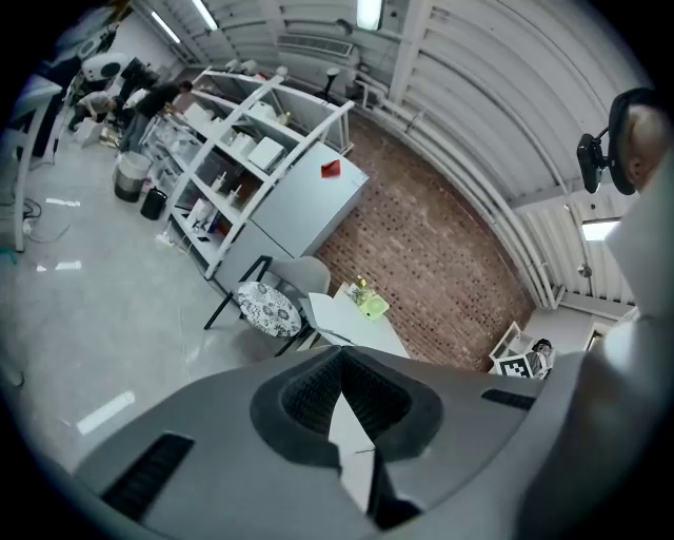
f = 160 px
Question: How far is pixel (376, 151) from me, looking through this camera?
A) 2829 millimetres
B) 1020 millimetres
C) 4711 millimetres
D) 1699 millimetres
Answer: D

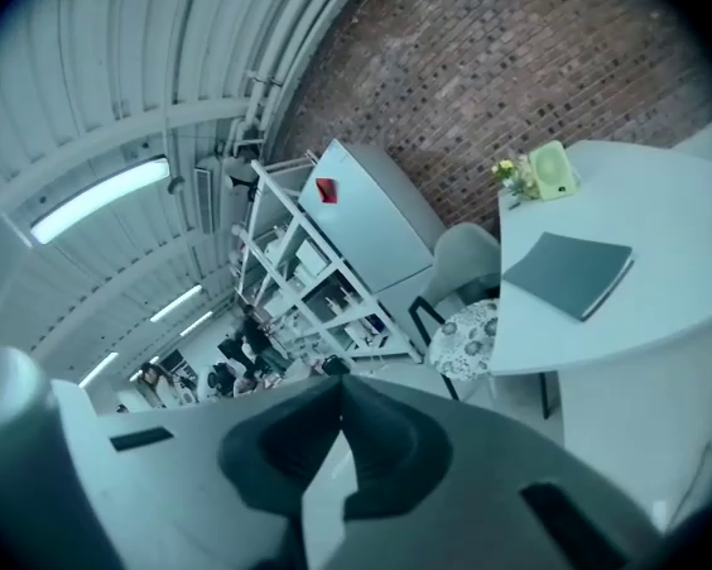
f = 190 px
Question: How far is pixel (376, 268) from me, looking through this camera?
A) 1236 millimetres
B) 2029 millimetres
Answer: A

